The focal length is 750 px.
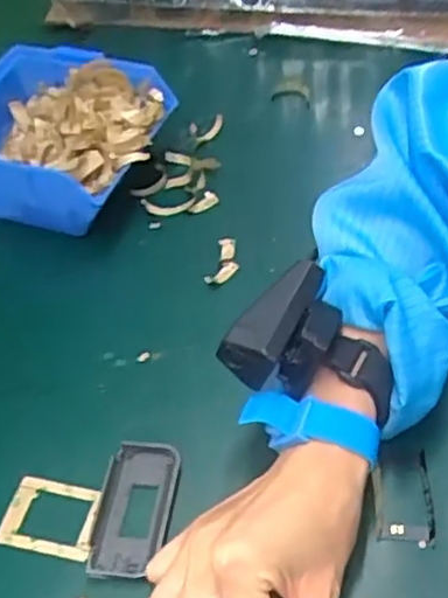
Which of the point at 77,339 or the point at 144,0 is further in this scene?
the point at 144,0

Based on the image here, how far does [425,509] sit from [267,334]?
126 mm

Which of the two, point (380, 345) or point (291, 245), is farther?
point (291, 245)

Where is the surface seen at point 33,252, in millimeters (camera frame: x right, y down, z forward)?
(-132, -31, 549)

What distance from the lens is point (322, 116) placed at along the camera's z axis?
62.7 cm

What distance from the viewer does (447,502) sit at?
38.1 cm

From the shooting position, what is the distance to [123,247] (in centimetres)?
53.8

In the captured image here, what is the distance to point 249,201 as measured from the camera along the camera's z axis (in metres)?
0.559

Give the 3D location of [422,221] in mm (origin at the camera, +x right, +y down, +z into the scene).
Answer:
(109, -42, 410)

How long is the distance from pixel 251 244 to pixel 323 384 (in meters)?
0.168

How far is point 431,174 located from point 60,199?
9.76 inches

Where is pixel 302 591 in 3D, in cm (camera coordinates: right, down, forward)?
(3.5, 13.2, 32.7)

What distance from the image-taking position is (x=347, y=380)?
373 mm

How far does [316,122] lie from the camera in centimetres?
62.2

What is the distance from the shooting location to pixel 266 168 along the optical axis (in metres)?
0.587

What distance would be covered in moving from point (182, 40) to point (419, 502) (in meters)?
0.491

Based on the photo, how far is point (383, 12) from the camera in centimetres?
66.9

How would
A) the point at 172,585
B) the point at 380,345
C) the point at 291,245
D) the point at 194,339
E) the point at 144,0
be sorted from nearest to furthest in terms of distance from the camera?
the point at 172,585 → the point at 380,345 → the point at 194,339 → the point at 291,245 → the point at 144,0

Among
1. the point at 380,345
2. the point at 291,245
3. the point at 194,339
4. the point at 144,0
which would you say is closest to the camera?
the point at 380,345

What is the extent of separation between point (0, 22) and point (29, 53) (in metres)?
0.209

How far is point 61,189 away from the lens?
51.0cm

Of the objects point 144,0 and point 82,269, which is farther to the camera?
point 144,0

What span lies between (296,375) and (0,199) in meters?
0.282
